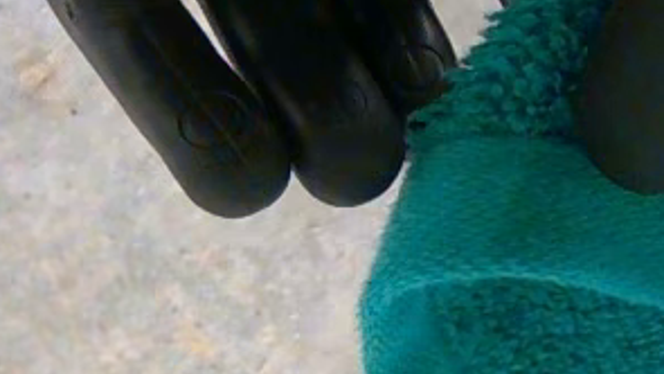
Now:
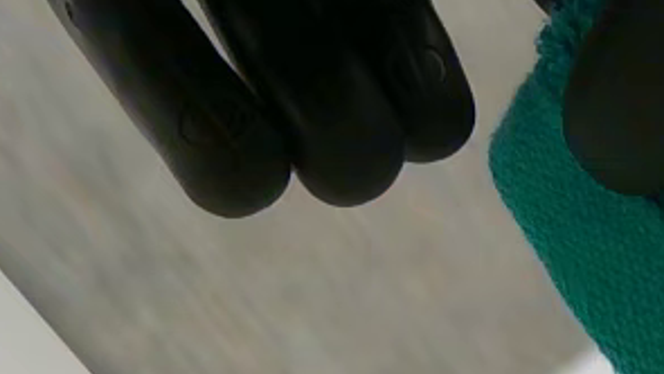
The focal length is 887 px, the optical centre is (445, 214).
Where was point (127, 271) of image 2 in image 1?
out of view
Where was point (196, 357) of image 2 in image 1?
out of view
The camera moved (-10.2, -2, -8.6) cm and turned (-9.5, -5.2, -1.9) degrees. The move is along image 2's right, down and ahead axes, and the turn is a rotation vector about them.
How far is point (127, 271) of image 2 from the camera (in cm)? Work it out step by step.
Same point in image 1: out of view, so can't triangulate
Depth ≈ 70.7 cm
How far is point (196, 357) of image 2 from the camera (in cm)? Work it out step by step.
Same point in image 1: out of view, so can't triangulate
Depth ≈ 73.0 cm
